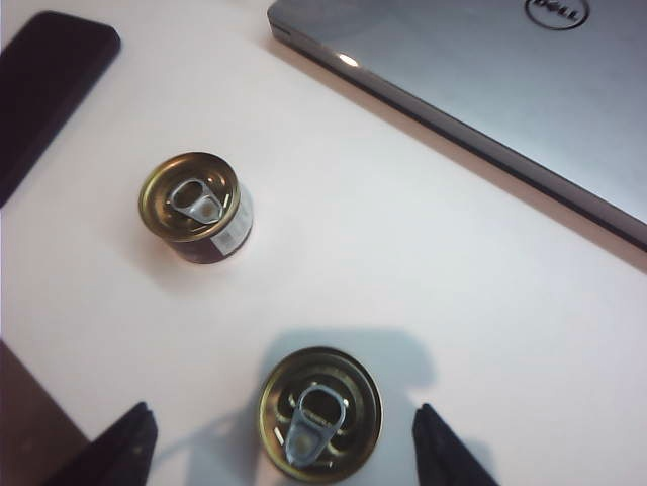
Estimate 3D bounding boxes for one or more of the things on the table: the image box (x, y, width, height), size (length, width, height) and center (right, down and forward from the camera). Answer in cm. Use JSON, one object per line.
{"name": "small metal can", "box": [138, 152, 115, 111], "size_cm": [5.5, 5.2, 3.7], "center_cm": [-7.0, -1.7, 26.5]}

